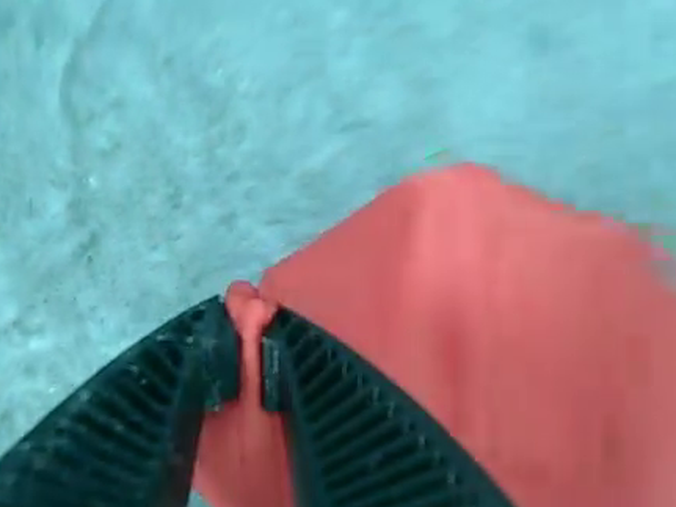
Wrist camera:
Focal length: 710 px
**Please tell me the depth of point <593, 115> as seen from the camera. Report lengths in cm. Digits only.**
18.6

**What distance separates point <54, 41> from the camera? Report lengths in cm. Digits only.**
16.0

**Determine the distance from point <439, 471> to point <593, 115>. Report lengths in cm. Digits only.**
12.4

